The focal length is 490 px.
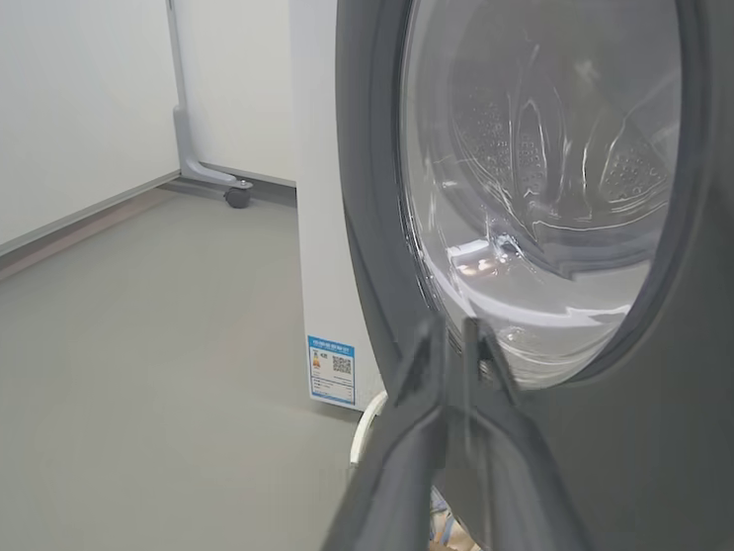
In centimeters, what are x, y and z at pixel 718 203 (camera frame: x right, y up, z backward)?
(9.0, 1.8, -11.3)

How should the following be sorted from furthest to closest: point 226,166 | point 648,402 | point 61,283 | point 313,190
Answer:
1. point 226,166
2. point 61,283
3. point 313,190
4. point 648,402

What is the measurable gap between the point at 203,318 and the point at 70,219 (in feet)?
1.252

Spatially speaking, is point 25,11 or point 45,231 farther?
point 45,231

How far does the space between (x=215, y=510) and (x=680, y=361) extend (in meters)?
0.586

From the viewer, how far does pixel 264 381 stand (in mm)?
775

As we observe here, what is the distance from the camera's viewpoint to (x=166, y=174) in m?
1.194

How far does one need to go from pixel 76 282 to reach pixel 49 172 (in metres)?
0.207

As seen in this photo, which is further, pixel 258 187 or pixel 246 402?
pixel 258 187

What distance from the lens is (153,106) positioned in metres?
1.088

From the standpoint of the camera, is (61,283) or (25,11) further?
(61,283)

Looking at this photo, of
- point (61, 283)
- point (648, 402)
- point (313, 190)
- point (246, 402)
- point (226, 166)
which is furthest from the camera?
point (226, 166)

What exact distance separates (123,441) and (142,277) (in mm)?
406

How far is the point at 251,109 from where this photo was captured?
1.051 meters

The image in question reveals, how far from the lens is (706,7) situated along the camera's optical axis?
106 millimetres

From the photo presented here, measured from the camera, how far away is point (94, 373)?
31.03 inches

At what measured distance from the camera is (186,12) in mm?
992

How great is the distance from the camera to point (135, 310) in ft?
3.025

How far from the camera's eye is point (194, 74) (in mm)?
1065

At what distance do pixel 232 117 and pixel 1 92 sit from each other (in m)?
0.387

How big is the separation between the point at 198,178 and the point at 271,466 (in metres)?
0.793

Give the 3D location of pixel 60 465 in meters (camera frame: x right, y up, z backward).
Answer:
(-0.364, -0.227, -0.654)

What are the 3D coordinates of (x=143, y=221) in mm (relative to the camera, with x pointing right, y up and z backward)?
(-512, 128, -1219)
